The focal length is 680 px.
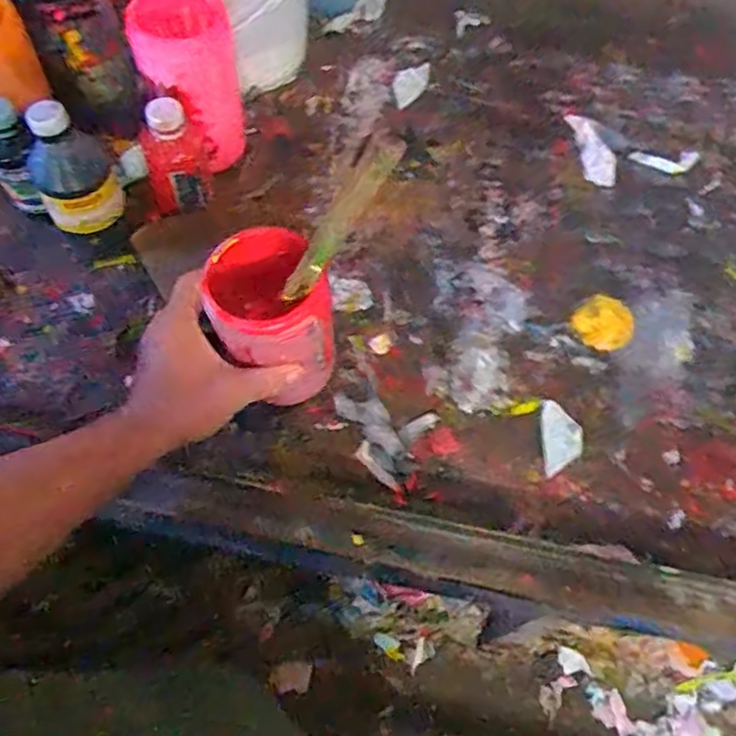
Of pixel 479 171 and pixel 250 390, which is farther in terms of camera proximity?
pixel 479 171

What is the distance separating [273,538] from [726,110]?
2.583 ft

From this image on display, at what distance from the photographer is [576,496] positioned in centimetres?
62.8

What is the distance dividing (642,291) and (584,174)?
16.9cm

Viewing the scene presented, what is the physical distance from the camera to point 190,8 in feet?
2.395

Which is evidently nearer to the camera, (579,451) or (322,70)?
(579,451)

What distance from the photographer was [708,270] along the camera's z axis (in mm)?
746

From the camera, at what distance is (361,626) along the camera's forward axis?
1.483 meters

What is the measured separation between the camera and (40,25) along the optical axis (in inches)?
27.22

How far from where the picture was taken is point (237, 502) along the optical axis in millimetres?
613

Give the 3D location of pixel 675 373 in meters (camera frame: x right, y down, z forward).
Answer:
(0.311, 0.005, 0.685)

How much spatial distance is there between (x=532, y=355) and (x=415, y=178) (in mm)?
262

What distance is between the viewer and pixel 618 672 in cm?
147.5

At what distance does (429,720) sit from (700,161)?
4.128ft

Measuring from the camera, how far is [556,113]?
855 mm

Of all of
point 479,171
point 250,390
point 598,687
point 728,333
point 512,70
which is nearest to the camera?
point 250,390

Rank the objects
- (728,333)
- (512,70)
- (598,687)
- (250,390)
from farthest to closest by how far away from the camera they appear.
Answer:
(598,687) > (512,70) > (728,333) > (250,390)

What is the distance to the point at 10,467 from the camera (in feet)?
1.702

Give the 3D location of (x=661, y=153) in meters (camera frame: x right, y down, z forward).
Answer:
(0.360, -0.264, 0.835)

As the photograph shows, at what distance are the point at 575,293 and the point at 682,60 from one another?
17.44 inches

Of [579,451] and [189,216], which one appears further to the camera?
[189,216]

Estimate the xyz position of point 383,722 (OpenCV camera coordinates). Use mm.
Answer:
(35, 784, 1505)

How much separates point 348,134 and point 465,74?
18.8 cm
